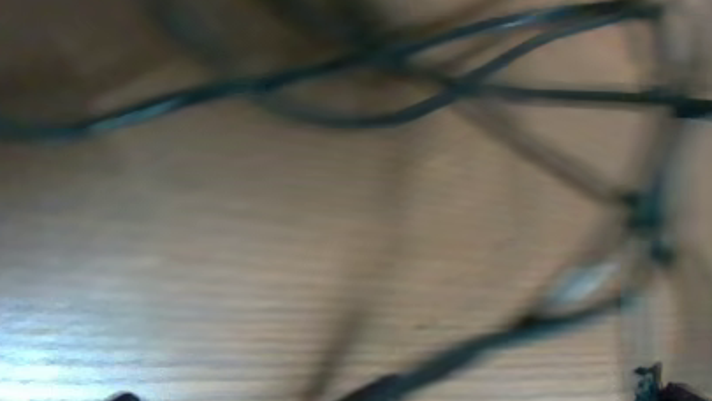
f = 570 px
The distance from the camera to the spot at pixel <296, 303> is 18.8 centimeters.
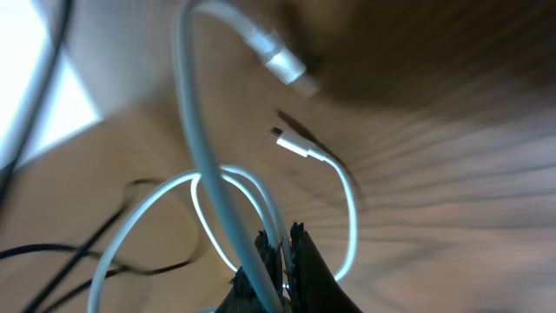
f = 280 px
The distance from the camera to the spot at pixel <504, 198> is 8.9 centimeters.
